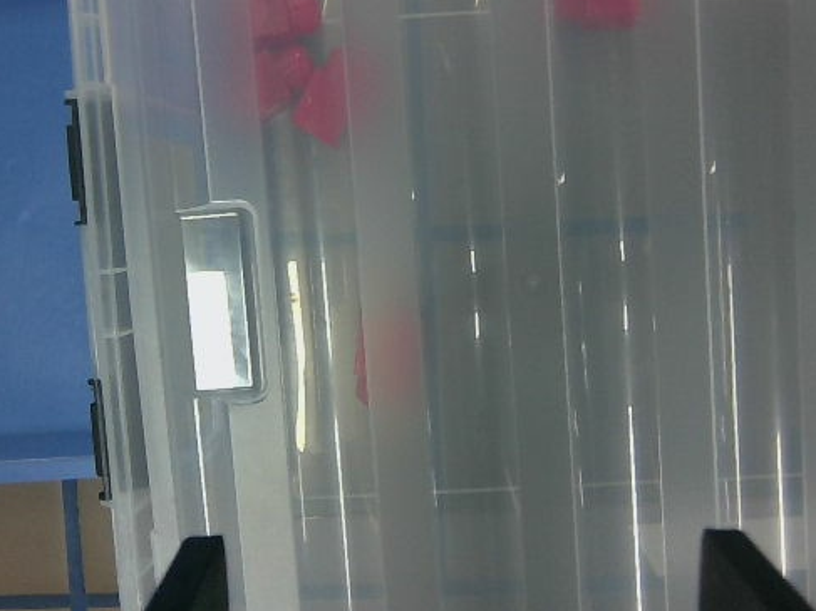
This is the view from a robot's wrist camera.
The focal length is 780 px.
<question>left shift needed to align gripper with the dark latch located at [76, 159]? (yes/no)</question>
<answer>Yes.</answer>
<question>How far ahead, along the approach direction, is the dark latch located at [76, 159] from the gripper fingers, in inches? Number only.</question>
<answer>5.8</answer>
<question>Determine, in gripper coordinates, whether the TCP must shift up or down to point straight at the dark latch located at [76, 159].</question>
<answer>up</answer>
